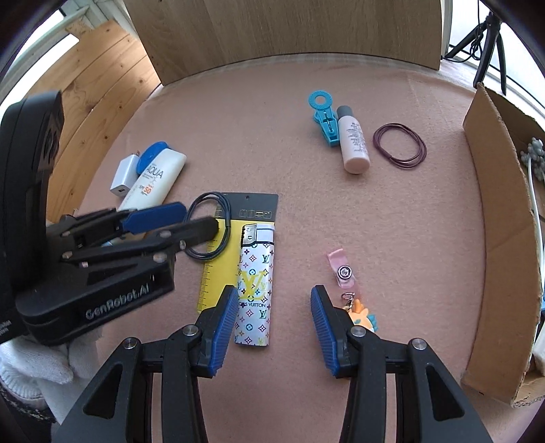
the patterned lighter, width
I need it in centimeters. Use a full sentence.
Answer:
Measured across, the patterned lighter comes to 2.3 cm.
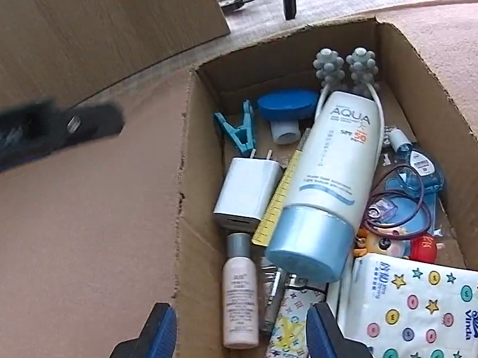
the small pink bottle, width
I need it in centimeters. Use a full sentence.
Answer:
Measured across, the small pink bottle comes to 2.0 cm.
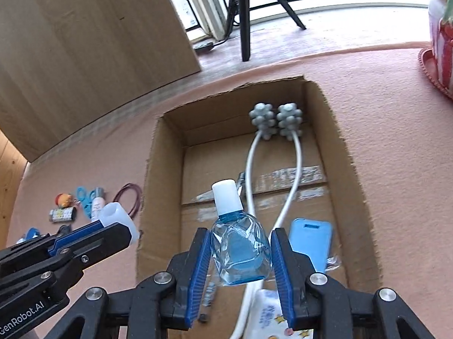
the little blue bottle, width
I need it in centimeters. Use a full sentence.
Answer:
Measured across, the little blue bottle comes to 2.6 cm.
